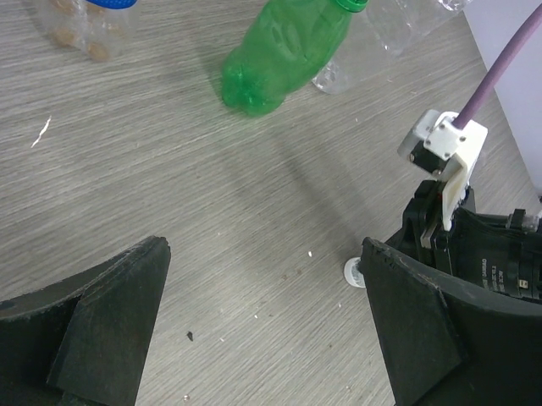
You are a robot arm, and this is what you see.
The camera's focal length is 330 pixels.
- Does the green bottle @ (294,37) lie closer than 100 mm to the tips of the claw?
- no
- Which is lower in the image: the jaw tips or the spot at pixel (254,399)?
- the spot at pixel (254,399)
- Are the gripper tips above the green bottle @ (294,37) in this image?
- no
